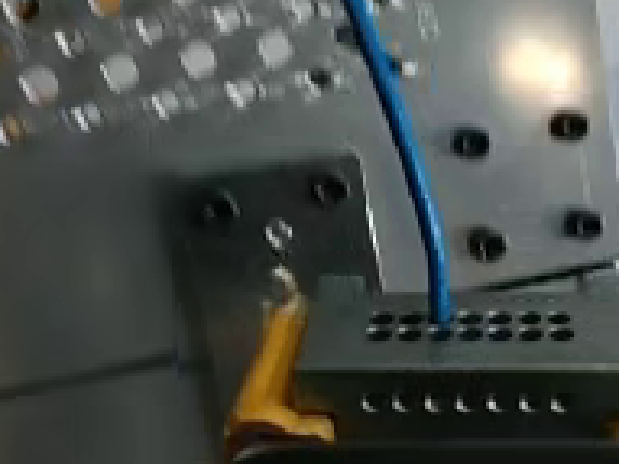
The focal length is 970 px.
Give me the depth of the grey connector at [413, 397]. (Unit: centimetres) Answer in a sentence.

The z-distance from the camera to the grey connector at [413, 397] is 12.1 centimetres.

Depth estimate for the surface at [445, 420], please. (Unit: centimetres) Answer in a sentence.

In this image, the depth of the surface at [445, 420] is roughly 12.2 centimetres.

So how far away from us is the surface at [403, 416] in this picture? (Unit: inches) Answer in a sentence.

Measured from the camera, the surface at [403, 416] is 4.8 inches away.

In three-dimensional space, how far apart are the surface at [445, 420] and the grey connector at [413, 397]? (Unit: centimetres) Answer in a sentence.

The direct distance between the surface at [445, 420] and the grey connector at [413, 397] works out to 0.5 centimetres.

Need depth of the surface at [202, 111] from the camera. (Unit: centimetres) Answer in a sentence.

From the lens, the surface at [202, 111] is about 26.6 centimetres away.

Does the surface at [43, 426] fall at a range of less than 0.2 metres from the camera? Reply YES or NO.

NO.

